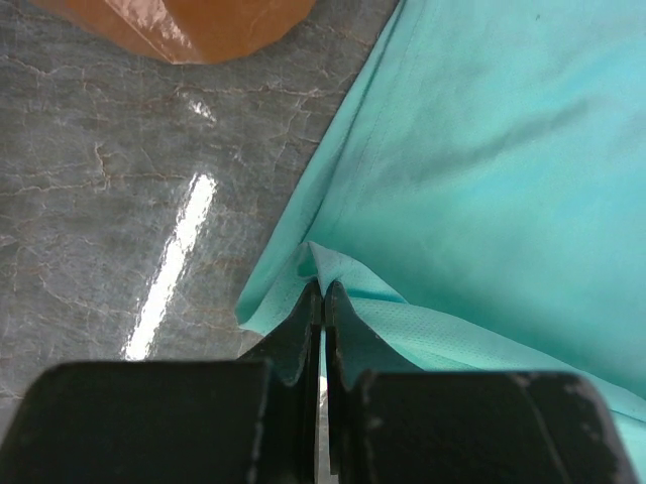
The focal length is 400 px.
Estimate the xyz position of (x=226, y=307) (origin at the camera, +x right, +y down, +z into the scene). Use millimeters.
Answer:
(-52, 33, 203)

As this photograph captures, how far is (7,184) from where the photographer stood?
0.595ft

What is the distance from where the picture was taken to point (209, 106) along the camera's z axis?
0.616 feet

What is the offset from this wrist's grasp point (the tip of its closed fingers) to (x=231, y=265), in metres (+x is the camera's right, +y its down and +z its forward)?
(-0.048, -0.007, 0.051)

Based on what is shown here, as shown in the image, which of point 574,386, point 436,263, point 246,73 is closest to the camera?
point 574,386

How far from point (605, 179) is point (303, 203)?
0.548 feet

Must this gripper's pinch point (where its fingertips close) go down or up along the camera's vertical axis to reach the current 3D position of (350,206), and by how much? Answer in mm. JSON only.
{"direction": "up", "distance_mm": 38}

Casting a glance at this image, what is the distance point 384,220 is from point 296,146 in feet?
0.191

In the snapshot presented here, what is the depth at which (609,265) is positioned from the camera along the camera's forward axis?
0.740 feet

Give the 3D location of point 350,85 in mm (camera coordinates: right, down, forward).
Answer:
(11, -78, 195)

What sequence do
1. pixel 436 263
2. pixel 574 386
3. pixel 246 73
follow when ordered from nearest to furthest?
pixel 574 386, pixel 246 73, pixel 436 263

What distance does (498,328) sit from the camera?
22.4cm

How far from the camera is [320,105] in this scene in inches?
7.65

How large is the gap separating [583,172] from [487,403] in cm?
22.8

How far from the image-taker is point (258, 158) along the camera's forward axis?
0.638 feet

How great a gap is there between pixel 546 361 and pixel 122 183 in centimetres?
24.3

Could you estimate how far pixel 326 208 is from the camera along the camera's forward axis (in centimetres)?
20.1

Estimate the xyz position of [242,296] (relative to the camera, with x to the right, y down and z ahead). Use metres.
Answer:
(-0.044, 0.027, 0.202)

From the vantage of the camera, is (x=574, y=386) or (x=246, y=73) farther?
(x=246, y=73)

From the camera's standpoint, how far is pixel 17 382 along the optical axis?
0.640ft

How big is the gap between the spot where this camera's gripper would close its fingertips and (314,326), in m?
0.049

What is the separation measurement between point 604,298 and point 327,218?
170 millimetres

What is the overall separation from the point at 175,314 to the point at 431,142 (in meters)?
0.157

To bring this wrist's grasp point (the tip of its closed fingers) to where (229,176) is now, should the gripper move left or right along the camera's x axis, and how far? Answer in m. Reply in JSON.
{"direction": "left", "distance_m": 0.047}

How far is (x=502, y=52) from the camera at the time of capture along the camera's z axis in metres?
0.197

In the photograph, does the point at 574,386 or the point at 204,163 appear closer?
the point at 574,386

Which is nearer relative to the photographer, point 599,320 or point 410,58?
point 410,58
